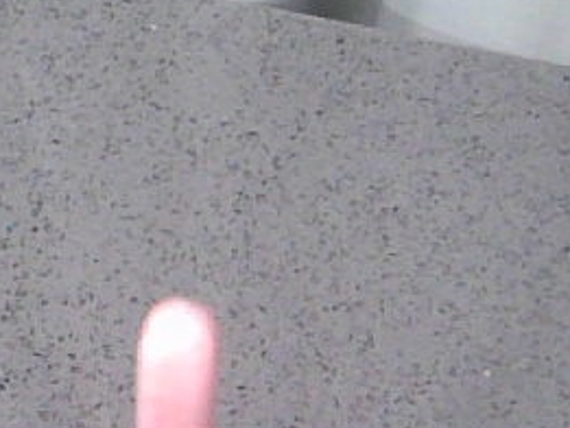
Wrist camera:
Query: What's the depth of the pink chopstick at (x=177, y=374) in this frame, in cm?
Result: Roughly 9.7 cm.
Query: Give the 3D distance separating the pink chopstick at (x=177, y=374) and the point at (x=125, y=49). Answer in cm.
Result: They're about 33.0 cm apart.
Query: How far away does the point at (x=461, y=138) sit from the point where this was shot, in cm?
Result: It's roughly 39.4 cm from the lens.
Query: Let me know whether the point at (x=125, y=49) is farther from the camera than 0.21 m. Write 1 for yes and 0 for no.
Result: 1
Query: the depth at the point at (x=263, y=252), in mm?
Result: Roughly 359 mm.
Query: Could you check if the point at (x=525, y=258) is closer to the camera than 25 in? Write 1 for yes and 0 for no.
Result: 1
